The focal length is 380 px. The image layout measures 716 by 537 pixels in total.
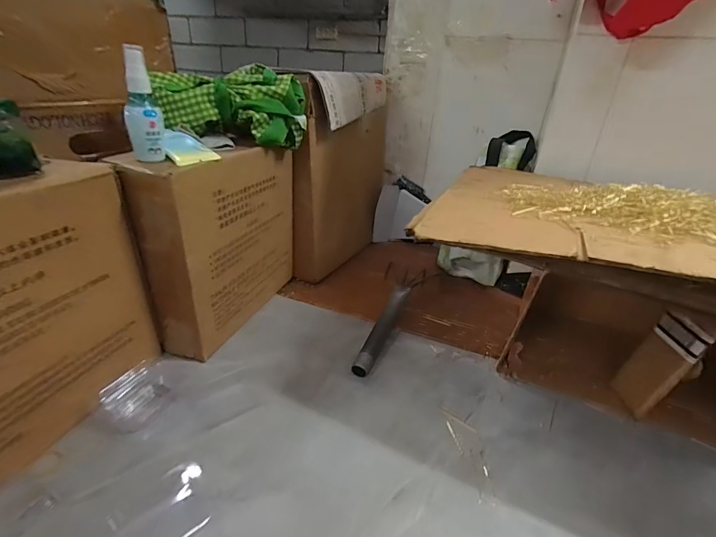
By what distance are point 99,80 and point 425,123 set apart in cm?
64.4

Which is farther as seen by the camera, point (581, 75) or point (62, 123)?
point (581, 75)

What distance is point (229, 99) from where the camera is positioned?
1.794 feet

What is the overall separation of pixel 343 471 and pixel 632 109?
72.8cm

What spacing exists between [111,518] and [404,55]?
0.939 meters

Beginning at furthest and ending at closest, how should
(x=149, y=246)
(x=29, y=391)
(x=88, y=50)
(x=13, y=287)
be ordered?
1. (x=88, y=50)
2. (x=149, y=246)
3. (x=29, y=391)
4. (x=13, y=287)

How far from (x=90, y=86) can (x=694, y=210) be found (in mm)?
854

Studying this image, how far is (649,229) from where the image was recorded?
40.1 cm

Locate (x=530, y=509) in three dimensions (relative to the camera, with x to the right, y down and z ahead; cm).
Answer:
(17.9, 25.0, 38.8)

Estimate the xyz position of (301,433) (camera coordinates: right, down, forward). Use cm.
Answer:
(-6.7, 19.6, 44.7)

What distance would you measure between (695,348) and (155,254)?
2.174 ft

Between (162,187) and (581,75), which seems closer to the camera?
(162,187)

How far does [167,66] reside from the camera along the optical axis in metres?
0.658

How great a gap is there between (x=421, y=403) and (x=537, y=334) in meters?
0.274

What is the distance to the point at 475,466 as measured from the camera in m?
0.423

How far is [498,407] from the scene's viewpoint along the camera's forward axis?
500 mm

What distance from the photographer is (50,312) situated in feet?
1.266

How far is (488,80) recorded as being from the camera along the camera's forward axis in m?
0.806

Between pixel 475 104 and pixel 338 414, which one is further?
pixel 475 104

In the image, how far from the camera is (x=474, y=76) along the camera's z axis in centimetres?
80.9

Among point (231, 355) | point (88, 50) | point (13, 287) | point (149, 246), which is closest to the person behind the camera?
point (13, 287)

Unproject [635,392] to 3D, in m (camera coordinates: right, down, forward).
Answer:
(0.368, 0.164, 0.498)

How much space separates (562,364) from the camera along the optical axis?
0.583 m
